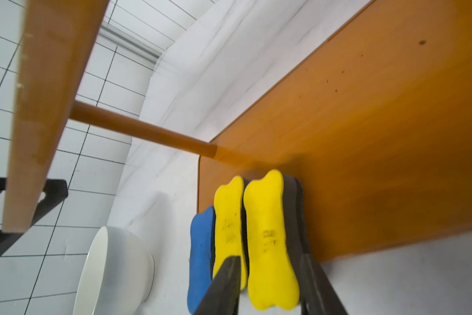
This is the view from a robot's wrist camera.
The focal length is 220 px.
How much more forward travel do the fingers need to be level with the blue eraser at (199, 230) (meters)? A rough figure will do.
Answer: Looks like 0.07 m.
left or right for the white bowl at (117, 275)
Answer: Left, judging by the image.
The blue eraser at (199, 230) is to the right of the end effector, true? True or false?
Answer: false
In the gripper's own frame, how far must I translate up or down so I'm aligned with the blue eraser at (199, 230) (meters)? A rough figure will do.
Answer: You'd move 0.06 m down.
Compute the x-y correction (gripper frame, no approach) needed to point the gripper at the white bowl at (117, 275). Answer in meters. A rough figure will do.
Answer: Go 0.17 m left and 0.15 m down.
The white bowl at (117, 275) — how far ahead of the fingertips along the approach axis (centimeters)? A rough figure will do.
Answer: 9 cm along the approach axis.
